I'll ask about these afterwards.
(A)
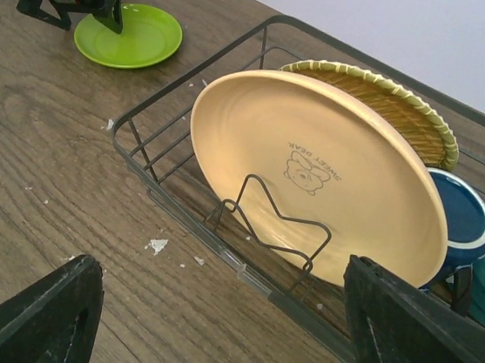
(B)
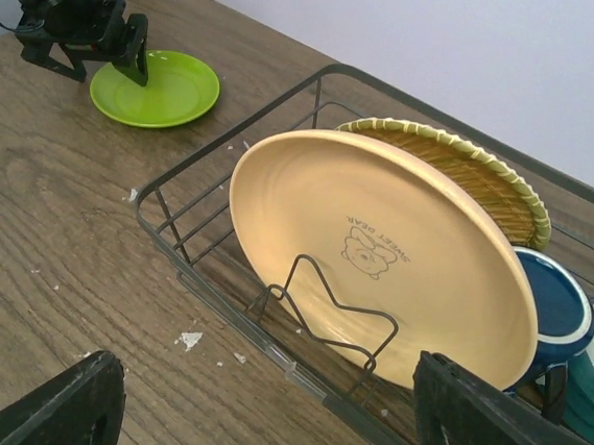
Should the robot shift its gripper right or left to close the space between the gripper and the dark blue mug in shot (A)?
Right
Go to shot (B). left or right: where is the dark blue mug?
Right
